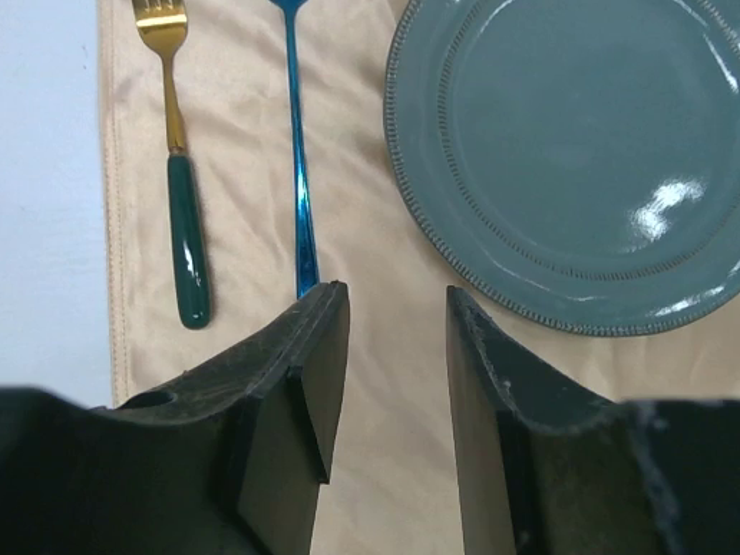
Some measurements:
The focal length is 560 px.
<question>Compute the distance from the fingertips to the peach-orange square cloth at pixel (352,98). In cm, please. Just the number.</question>
<answer>15.5</answer>
